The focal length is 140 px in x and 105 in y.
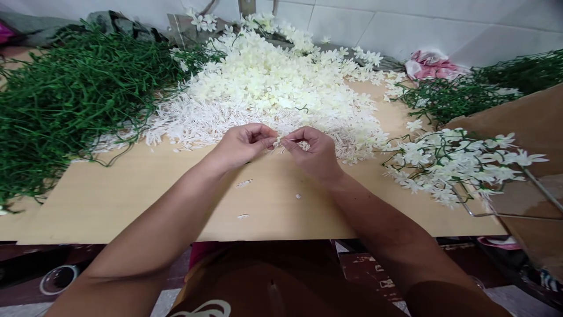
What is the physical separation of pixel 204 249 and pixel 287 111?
0.465 meters

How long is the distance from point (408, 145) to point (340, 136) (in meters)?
0.140

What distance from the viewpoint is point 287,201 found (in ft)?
0.802

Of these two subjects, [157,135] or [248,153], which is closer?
[248,153]

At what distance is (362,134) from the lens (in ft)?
0.948

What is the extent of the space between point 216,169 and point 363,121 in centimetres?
33.9

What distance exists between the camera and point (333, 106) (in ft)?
0.989

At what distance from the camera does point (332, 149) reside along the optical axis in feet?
0.606

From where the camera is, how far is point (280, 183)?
256 mm

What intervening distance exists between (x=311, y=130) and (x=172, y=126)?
0.272 m

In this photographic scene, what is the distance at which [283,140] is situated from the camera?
0.206 metres

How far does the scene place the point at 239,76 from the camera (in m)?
0.290

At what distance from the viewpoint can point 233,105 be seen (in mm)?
294

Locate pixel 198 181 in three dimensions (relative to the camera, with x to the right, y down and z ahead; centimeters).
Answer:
(-9.6, 3.7, 16.9)

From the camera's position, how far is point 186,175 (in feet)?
0.570

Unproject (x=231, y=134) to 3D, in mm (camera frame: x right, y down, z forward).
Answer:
(-60, -43, 180)

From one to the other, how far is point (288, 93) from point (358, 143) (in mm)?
215

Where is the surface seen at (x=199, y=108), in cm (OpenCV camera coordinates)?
(-16.1, -13.7, 28.7)

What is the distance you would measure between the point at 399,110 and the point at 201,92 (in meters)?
0.488

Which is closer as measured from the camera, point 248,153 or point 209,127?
point 248,153
